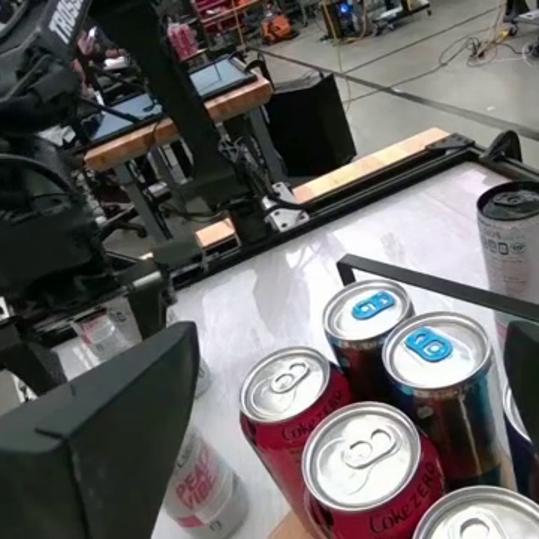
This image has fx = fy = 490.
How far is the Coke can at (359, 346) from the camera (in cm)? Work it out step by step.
Physical size ≈ 6.3 cm
Opposite edges: (350, 387), (376, 280)
Size in pixels = sqrt((376 - 350)^2 + (387 - 280)^2) = 110 px
Distance from the camera = focal length * physical size / size in pixels = 490 * 6.3 / 110 = 28.1 cm
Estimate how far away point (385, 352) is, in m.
0.245
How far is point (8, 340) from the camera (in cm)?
29.3
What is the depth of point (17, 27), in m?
0.371
